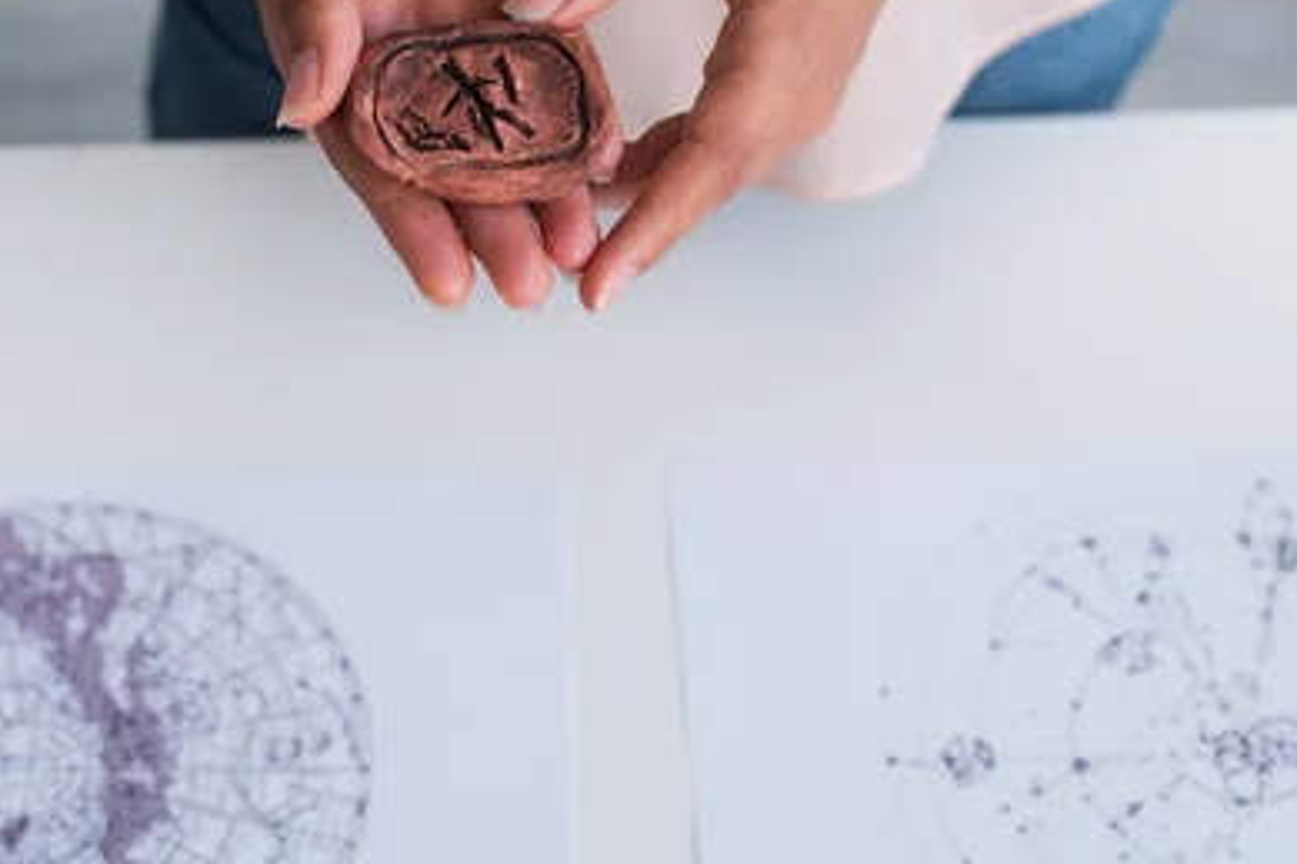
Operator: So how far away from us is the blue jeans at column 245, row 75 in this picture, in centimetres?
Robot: 110.6
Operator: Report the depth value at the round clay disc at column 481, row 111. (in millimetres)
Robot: 915
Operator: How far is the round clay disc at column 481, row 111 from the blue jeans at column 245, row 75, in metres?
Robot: 0.209
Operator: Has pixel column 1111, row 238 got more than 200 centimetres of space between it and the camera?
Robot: nope
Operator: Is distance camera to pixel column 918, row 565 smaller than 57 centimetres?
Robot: nope
